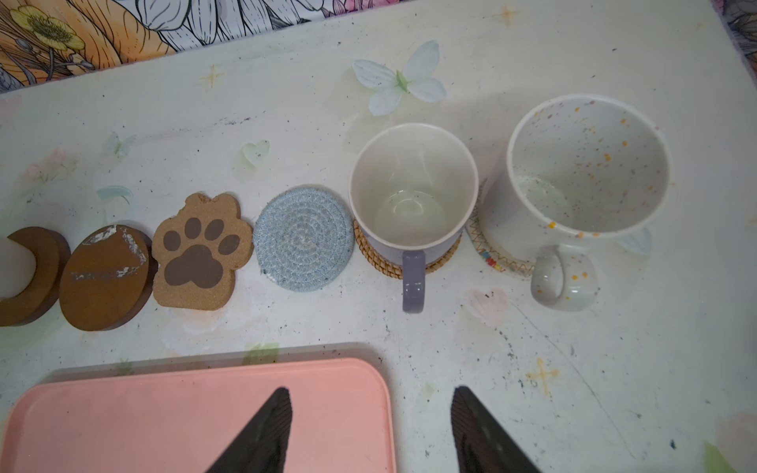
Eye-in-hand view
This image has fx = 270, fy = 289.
The sideways correction needed to align the end effector with the paw coaster at pixel column 203, row 240 is 18.3 cm to the left.
Measured left/right from the fingertips, the tan woven coaster at pixel column 385, row 270 sits 1.1 cm to the right.
Along the gripper's pointing direction, the tan woven coaster at pixel column 385, row 270 lies ahead of the fingertips by 15.7 cm.
